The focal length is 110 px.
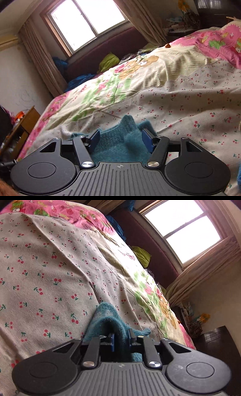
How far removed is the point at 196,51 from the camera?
0.404 meters

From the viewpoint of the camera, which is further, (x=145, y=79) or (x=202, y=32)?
(x=202, y=32)

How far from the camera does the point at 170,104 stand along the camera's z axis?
278mm

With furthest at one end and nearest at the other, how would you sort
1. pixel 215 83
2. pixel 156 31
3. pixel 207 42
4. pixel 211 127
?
pixel 156 31, pixel 207 42, pixel 215 83, pixel 211 127

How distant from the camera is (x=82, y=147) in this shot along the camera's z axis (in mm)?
76

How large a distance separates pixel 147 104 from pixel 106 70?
1.429 m

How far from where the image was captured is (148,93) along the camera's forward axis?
34.9 cm

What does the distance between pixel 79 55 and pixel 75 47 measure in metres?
0.289

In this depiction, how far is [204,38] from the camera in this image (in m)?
0.445

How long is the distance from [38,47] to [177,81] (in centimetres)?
255.4

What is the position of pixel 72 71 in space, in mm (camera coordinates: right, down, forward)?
(-933, -642, 1972)

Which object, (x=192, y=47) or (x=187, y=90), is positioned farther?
(x=192, y=47)

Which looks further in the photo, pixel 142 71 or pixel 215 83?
pixel 142 71

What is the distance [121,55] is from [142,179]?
6.255ft

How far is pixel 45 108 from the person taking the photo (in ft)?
6.312

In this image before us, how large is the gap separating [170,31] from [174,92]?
140.2 cm

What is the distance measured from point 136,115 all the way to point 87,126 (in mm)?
196

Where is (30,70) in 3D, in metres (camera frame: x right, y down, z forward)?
(-1.924, -0.736, 1.734)

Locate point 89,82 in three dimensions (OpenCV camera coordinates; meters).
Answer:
(-0.281, -0.196, 0.967)

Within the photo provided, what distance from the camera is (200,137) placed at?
0.171 metres

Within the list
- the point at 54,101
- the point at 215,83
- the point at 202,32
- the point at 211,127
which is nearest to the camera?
the point at 211,127

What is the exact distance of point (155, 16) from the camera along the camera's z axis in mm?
1266

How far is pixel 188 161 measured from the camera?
0.055 m
